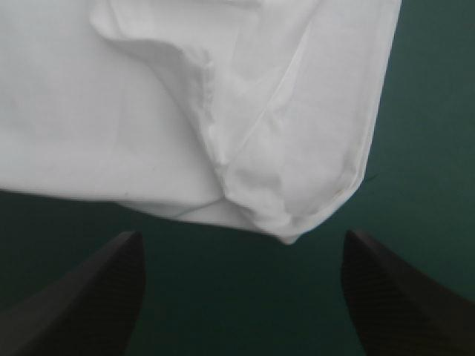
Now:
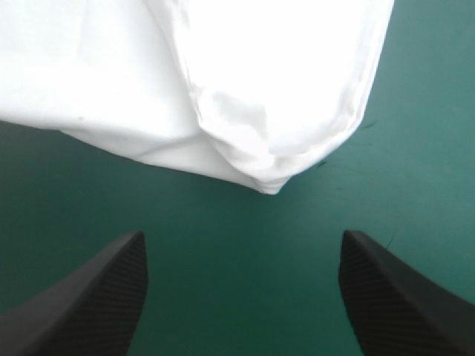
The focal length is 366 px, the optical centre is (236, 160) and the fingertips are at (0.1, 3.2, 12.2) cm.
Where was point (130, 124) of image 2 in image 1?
[166, 192]
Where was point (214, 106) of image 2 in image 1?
[237, 179]
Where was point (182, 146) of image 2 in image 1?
[211, 207]
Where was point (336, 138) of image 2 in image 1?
[342, 197]
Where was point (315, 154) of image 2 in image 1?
[324, 213]
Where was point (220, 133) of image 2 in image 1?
[243, 201]
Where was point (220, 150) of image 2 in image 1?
[245, 214]
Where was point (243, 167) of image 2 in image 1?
[265, 226]
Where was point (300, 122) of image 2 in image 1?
[310, 182]
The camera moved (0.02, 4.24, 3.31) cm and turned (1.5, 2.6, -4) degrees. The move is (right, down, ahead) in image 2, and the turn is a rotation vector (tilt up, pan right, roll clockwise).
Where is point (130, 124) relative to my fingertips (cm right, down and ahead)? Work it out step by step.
Same point in image 1: (166, 192)
Lens distortion: small
With the camera's turn undone = (166, 192) rotated by (-1.5, -2.6, 4) degrees = (146, 196)
Disparity in y = 196 − 124 = 72 px
Pixels from centre = 196 − 160 = 36 px
Depth = (focal length × move down − pixels from centre × move ahead) ÷ disparity = (366 × 4.24 − 36 × 3.31) ÷ 72 = (1551.84 − 119.16) ÷ 72 = 1432.68 ÷ 72 = 19.9 cm
Right of the camera = (x − centre x) × depth ÷ focal length = (130 − 236) × 19.9 ÷ 366 = -5.8 cm
Down from the camera = (y − centre y) × depth ÷ focal length = (124 − 160) × 19.9 ÷ 366 = -2.0 cm
Offset = (right, down, depth) − fingertips = (-5.8, -2.0, 19.9) − (0.1, 3.2, 12.2) = (-5.9, -5.2, 7.7) cm
Between the fingers? no
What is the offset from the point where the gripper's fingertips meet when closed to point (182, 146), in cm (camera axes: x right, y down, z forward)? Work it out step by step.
Same point in image 1: (211, 207)
Lens distortion: small
With the camera's turn undone = (211, 207) rotated by (-1.5, -2.6, 4) degrees = (191, 215)
Disparity in y = 215 − 146 = 69 px
Pixels from centre = 215 − 160 = 55 px
Depth = (focal length × move down − pixels from centre × move ahead) ÷ disparity = (366 × 4.24 − 55 × 3.31) ÷ 69 = (1551.84 − 182.05) ÷ 69 = 1369.79 ÷ 69 = 19.9 cm
Right of the camera = (x − centre x) × depth ÷ focal length = (182 − 236) × 19.9 ÷ 366 = -2.9 cm
Down from the camera = (y − centre y) × depth ÷ focal length = (146 − 160) × 19.9 ÷ 366 = -0.8 cm
Offset = (right, down, depth) − fingertips = (-2.9, -0.8, 19.9) − (0.1, 3.2, 12.2) = (-3.0, -4.0, 7.7) cm
Between the fingers? no
